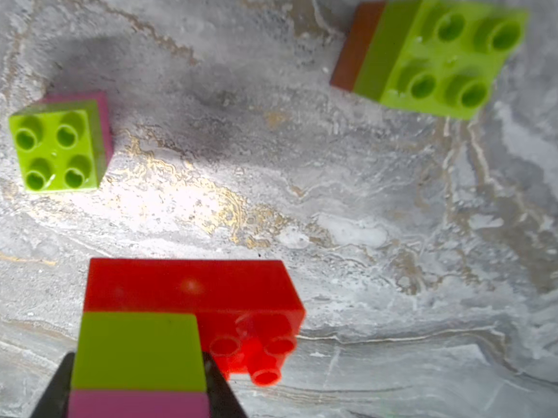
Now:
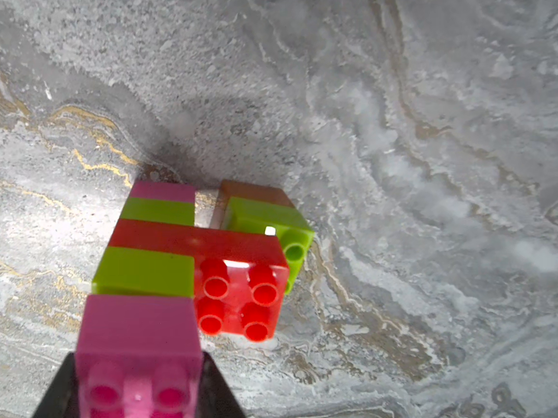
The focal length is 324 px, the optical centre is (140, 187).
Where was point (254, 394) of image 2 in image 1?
[343, 307]
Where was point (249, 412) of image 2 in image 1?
[331, 330]
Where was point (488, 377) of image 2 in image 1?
out of view
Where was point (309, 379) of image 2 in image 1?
[414, 288]
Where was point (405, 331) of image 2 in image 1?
[547, 225]
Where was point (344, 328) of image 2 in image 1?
[472, 220]
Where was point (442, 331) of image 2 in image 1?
out of view
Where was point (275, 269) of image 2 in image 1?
moved
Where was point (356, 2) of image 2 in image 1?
out of view
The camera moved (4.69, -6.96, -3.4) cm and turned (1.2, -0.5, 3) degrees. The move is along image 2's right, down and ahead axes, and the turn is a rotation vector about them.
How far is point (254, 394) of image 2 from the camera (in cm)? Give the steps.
Match in image 1: (343, 307)
Lens distortion: small, but non-square pixels can throw off triangulation
Depth ~ 22.5 cm
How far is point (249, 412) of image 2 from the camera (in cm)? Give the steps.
Match in image 1: (331, 330)
Lens distortion: small, but non-square pixels can throw off triangulation
Depth ~ 23.2 cm
